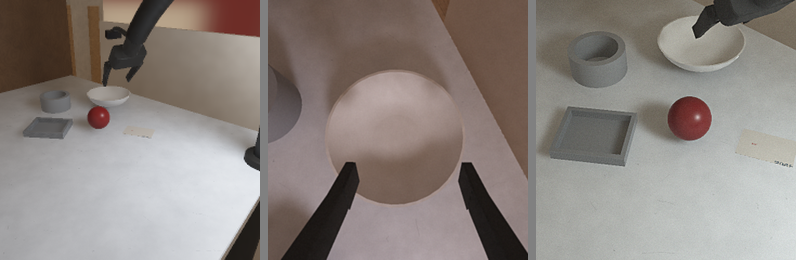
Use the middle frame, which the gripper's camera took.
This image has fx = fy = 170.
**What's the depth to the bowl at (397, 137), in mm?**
Somewhere near 230 mm.

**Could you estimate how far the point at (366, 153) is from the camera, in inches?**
8.8 in.

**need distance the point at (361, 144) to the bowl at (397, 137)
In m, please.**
That's roughly 0.047 m.

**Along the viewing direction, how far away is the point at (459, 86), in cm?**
I'd say 24.8 cm.

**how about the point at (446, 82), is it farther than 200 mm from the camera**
Yep

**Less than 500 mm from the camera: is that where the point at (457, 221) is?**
Yep

